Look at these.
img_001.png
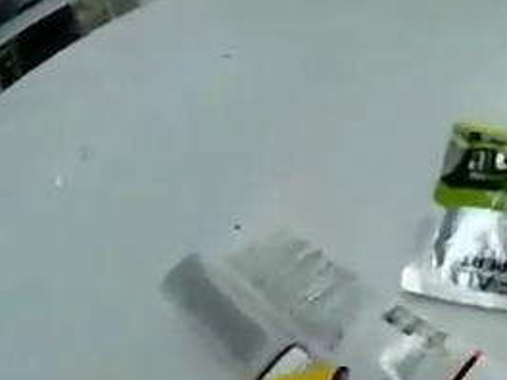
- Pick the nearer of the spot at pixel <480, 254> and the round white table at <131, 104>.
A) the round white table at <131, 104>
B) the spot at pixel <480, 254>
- B) the spot at pixel <480, 254>
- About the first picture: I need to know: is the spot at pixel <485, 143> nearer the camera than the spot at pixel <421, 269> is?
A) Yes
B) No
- B) No
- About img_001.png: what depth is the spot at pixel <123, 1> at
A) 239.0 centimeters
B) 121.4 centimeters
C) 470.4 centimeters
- A) 239.0 centimeters
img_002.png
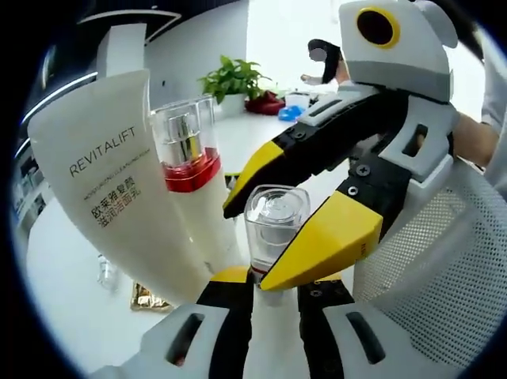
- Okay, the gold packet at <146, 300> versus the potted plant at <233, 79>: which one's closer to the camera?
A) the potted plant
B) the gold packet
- B) the gold packet
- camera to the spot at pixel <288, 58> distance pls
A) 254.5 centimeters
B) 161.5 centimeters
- B) 161.5 centimeters
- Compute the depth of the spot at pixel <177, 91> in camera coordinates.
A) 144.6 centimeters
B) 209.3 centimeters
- B) 209.3 centimeters
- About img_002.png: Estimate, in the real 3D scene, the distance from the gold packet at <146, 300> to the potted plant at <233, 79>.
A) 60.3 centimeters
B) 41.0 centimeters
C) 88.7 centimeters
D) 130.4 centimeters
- C) 88.7 centimeters
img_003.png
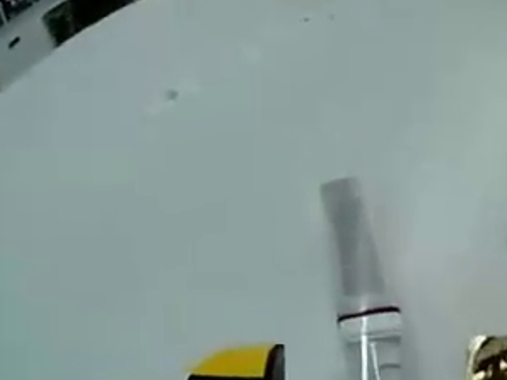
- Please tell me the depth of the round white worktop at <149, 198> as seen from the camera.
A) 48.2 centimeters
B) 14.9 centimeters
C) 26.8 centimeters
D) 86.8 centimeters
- C) 26.8 centimeters
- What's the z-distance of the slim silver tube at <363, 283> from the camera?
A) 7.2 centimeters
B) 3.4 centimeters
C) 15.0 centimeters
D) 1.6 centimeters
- C) 15.0 centimeters
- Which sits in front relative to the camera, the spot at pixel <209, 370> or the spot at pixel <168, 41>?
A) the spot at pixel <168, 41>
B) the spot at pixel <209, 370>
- B) the spot at pixel <209, 370>
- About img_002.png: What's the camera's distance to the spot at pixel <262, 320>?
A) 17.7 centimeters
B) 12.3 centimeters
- B) 12.3 centimeters
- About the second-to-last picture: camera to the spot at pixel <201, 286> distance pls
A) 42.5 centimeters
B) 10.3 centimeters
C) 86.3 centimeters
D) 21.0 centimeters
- B) 10.3 centimeters
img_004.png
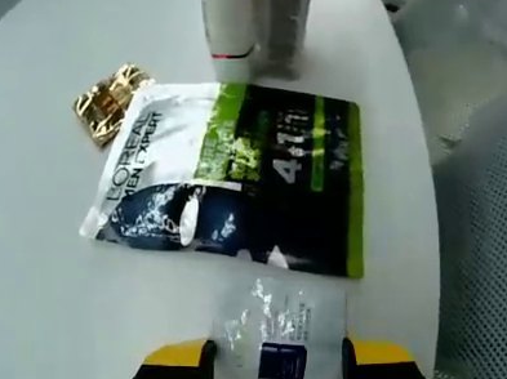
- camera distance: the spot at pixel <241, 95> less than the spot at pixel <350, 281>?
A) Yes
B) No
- B) No
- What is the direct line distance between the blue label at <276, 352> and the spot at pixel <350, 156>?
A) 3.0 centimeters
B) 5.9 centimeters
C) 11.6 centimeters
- C) 11.6 centimeters
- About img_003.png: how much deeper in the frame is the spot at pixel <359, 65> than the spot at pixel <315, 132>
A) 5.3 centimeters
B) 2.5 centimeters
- A) 5.3 centimeters
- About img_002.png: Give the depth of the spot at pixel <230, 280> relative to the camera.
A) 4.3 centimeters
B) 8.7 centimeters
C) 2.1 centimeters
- B) 8.7 centimeters
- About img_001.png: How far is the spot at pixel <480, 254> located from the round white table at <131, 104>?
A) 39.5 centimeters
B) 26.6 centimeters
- A) 39.5 centimeters
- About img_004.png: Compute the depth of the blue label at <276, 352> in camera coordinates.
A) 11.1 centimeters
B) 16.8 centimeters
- A) 11.1 centimeters
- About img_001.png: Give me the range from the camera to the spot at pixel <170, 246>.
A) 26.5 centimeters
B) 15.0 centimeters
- A) 26.5 centimeters
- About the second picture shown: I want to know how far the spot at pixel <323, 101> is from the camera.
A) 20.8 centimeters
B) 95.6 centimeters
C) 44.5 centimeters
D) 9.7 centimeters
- D) 9.7 centimeters
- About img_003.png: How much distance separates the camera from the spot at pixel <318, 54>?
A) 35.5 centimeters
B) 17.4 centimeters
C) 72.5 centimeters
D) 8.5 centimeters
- A) 35.5 centimeters
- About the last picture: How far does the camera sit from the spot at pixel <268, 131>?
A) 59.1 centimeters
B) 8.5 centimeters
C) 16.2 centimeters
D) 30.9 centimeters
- C) 16.2 centimeters
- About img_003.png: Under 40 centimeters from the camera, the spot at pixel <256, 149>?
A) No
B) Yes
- B) Yes
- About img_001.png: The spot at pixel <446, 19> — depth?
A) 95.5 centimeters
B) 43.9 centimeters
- B) 43.9 centimeters
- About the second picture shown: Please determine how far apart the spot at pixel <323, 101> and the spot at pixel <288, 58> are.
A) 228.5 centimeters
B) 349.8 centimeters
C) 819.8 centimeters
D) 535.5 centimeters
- A) 228.5 centimeters
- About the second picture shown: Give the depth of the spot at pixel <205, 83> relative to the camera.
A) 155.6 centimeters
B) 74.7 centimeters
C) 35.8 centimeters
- B) 74.7 centimeters
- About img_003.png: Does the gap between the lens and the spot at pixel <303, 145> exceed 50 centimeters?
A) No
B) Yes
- A) No
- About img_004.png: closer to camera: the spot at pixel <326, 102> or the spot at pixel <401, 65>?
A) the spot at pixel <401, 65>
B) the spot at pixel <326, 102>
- B) the spot at pixel <326, 102>
